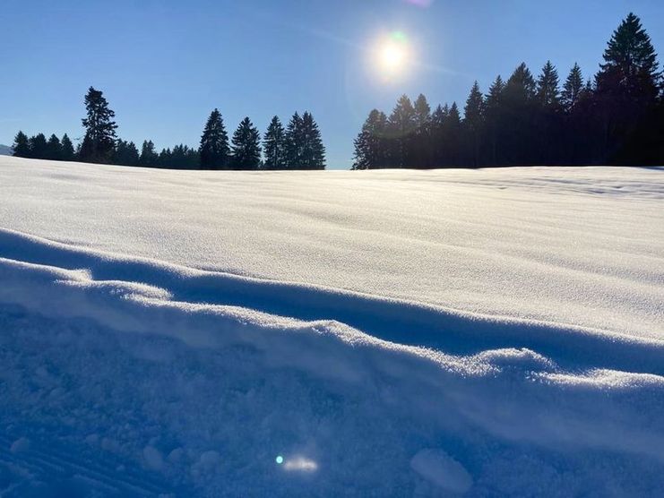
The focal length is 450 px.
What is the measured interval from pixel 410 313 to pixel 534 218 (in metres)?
3.69

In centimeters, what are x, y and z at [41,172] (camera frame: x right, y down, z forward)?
(-368, -97, 573)

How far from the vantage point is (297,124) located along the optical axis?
150 ft

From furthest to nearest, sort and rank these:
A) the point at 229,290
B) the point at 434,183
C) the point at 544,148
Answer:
the point at 544,148
the point at 434,183
the point at 229,290

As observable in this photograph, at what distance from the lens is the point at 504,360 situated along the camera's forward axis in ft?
4.87

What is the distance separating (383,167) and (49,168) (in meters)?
37.7

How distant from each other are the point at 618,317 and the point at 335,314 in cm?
125

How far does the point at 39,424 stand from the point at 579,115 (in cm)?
3471

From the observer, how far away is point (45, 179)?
5.04 meters

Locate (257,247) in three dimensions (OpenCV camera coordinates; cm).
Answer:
(-44, -1, 269)

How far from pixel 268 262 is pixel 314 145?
147 ft

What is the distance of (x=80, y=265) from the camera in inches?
86.5

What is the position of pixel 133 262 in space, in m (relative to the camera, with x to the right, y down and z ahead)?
(-0.96, 0.07, 2.18)

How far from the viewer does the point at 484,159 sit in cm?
3634

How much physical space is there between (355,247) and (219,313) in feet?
4.39

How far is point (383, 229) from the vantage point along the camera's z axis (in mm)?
3607

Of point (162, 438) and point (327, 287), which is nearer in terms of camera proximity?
point (162, 438)

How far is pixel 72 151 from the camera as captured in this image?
5003cm

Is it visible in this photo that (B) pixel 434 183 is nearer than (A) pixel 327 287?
No

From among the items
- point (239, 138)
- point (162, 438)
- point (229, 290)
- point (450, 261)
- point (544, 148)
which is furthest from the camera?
point (239, 138)

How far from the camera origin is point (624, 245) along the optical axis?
3.57 metres

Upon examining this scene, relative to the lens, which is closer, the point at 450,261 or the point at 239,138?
the point at 450,261

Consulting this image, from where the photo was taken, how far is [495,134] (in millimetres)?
35875
